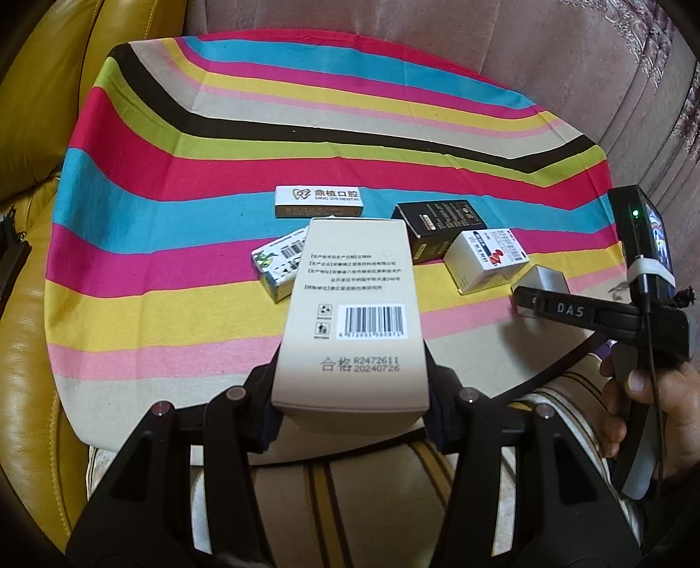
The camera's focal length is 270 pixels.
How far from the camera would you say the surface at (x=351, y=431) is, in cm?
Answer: around 10.2 centimeters
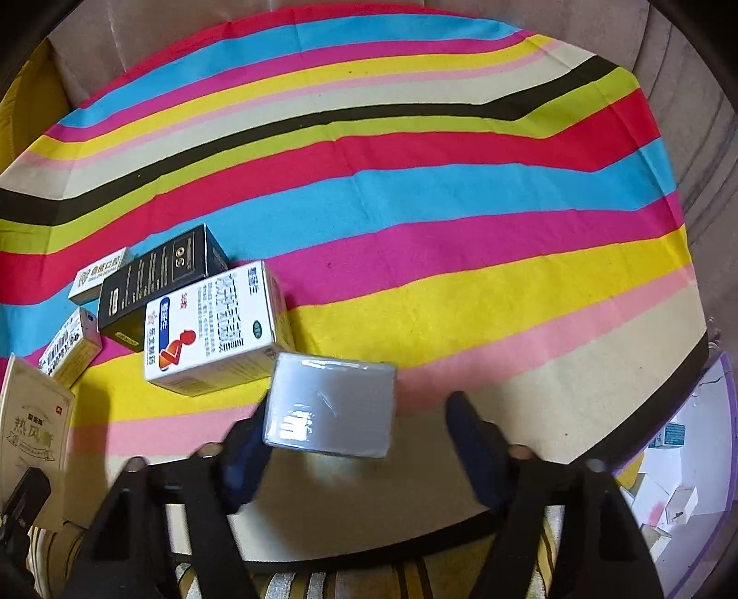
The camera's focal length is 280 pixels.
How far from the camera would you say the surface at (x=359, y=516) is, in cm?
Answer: around 10.6 centimeters
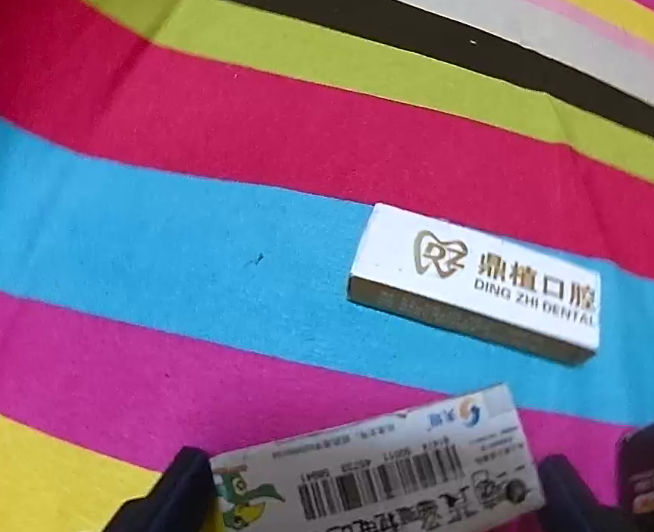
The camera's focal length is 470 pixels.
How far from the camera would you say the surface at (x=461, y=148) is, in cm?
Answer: around 18.5 centimeters
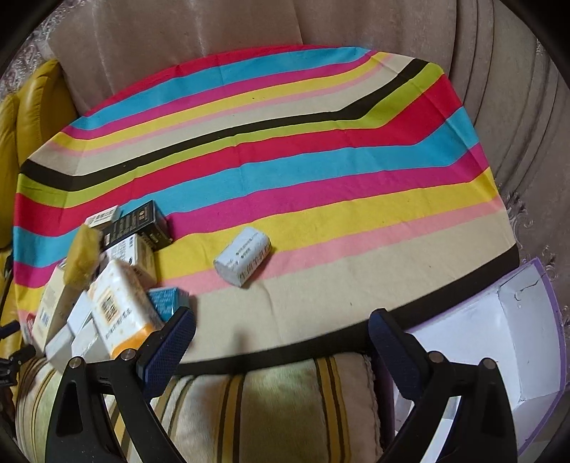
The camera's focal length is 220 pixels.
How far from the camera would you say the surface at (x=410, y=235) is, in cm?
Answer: around 20.0 centimeters
